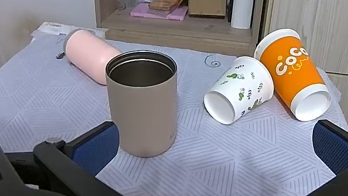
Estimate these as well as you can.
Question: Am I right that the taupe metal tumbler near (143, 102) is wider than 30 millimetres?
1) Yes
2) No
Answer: 1

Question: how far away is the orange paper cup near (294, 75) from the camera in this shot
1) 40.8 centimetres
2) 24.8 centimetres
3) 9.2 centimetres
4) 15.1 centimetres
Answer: 1

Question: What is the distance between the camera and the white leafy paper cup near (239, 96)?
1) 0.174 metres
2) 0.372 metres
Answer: 2

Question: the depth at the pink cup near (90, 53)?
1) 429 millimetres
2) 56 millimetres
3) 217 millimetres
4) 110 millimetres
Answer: 1

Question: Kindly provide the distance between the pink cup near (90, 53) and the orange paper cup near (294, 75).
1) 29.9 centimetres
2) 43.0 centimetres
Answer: 1

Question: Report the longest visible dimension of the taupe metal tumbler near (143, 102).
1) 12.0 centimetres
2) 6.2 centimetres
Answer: 1

